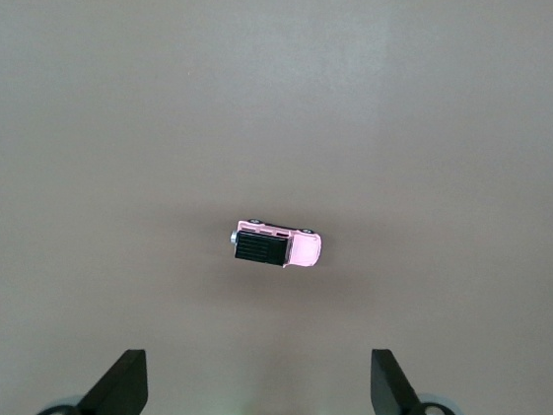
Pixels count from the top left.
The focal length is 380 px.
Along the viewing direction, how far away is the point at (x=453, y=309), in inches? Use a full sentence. The point at (x=453, y=309) has a depth from the camera of 23.2 in.
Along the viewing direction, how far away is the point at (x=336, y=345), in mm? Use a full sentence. Relative to the camera, the point at (x=336, y=345) sits at a depth of 617 mm.
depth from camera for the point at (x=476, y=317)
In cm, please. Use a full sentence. The distance from the camera to the point at (x=476, y=317) is 59.0 cm.
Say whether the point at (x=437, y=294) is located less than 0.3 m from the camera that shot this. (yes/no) No
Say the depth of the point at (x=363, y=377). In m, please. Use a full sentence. Along the camera's viewing axis, the point at (x=363, y=377) is 0.627 m out.
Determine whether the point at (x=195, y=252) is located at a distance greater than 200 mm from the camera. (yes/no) Yes
